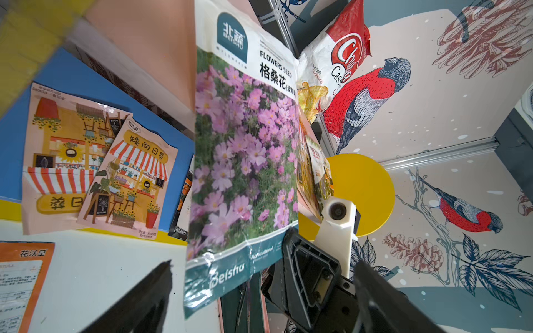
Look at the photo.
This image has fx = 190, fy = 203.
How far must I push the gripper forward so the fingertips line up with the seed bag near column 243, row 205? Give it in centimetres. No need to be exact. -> 3 centimetres
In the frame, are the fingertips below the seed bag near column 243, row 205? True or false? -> True
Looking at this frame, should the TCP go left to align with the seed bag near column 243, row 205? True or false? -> True
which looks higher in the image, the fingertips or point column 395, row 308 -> The fingertips
